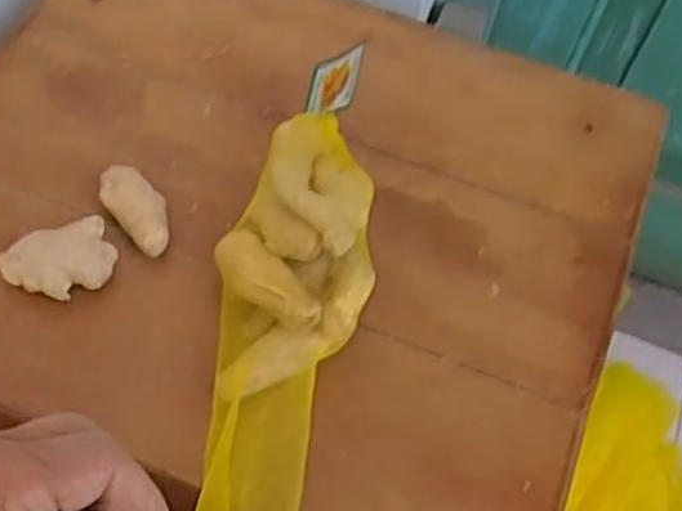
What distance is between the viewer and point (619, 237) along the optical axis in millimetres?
510

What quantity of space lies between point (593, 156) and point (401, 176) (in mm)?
118

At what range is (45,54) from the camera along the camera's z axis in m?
0.544

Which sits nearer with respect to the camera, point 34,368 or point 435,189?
point 34,368

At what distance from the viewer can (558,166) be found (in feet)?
1.760

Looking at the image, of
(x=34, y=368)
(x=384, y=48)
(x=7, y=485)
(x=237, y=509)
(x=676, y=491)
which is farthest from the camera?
(x=676, y=491)

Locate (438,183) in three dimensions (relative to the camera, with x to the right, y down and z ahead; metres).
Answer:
(0.056, -0.041, 0.520)

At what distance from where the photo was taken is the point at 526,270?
492 millimetres

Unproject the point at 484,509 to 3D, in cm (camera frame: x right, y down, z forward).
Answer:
(6.6, 11.8, 41.2)

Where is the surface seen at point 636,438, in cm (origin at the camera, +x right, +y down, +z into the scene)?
(27.0, 16.8, 82.6)

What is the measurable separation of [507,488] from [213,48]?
1.059ft

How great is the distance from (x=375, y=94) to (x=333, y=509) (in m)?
0.260

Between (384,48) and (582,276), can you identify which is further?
(384,48)

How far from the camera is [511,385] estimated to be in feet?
1.476

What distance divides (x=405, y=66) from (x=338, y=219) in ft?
0.562

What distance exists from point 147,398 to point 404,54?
0.902 ft

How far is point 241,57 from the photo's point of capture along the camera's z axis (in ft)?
1.844

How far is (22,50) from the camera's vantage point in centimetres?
54.1

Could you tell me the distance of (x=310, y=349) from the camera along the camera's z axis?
41.2cm

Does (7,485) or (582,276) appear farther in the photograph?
(582,276)

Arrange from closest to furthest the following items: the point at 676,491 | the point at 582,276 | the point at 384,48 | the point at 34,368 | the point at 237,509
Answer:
the point at 237,509
the point at 34,368
the point at 582,276
the point at 384,48
the point at 676,491

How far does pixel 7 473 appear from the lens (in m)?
0.236

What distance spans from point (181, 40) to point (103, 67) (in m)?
0.053
